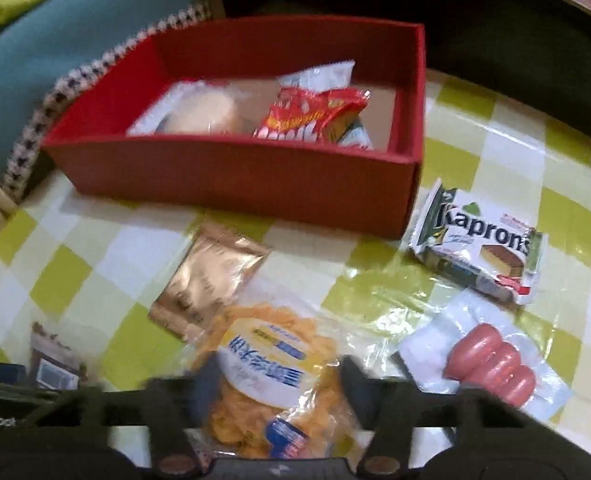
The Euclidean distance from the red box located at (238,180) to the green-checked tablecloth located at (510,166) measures 0.211 metres.
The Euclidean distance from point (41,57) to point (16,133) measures 0.079 metres.
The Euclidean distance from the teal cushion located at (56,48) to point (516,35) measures 0.429 metres.
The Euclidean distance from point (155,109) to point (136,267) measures 0.178 metres.
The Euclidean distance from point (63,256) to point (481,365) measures 0.315 metres.
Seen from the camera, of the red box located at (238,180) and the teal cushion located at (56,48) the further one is the teal cushion.
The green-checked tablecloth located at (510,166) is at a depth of 0.239 metres.
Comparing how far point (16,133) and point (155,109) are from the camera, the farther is point (155,109).
